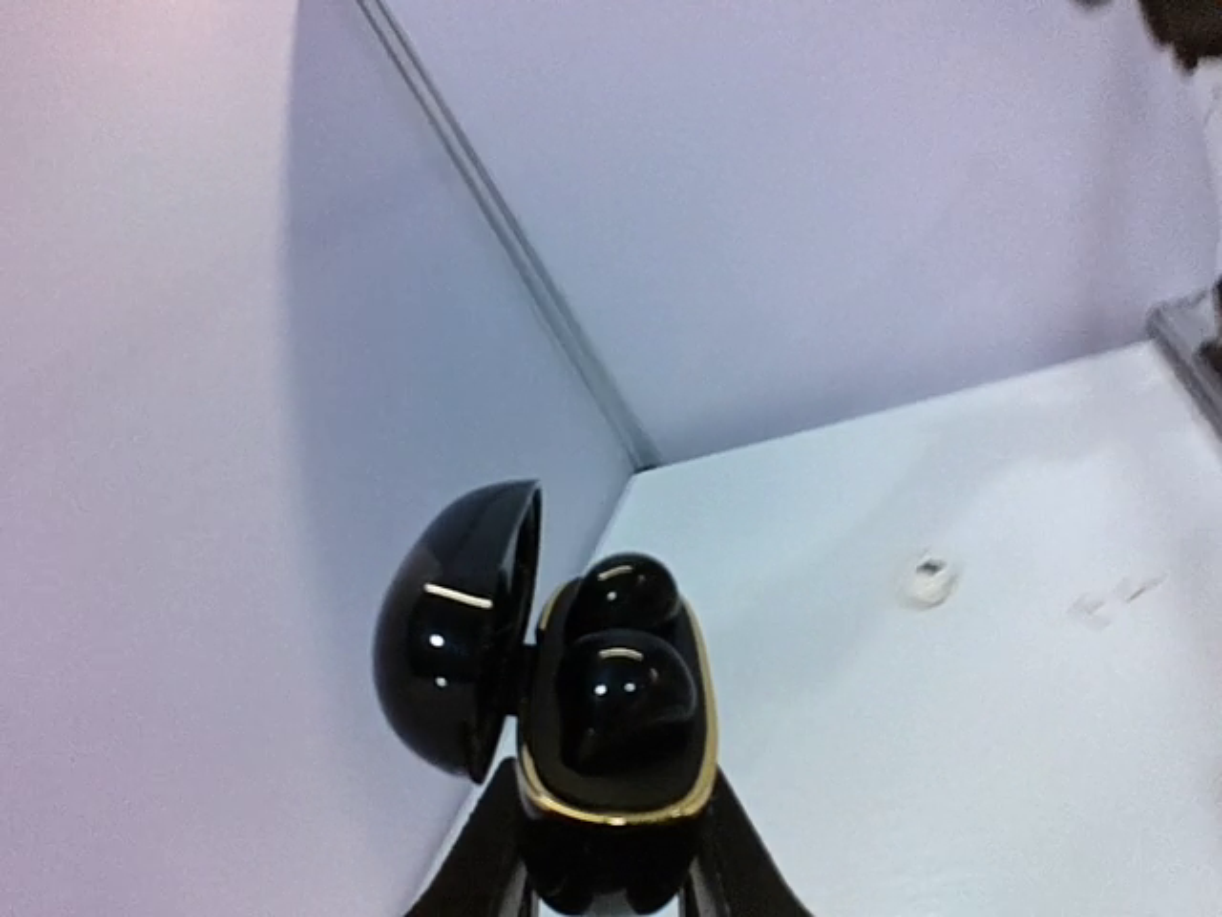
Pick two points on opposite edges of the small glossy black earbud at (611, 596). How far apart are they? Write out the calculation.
Actual size ≈ 1.3 cm
Edge pixels: (573, 601), (677, 588)
Apparent size = sqrt((677 - 573)^2 + (601 - 588)^2) = 105 px
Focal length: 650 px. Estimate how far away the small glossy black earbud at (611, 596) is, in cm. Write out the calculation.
Distance = focal length * actual size / apparent size = 650 * 1.3 / 105 = 8.0 cm
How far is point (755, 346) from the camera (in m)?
0.810
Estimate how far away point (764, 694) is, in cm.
49.4
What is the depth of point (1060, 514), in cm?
46.4
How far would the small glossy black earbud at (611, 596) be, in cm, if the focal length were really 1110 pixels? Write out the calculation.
Distance = focal length * actual size / apparent size = 1110 * 1.3 / 105 = 13.7 cm
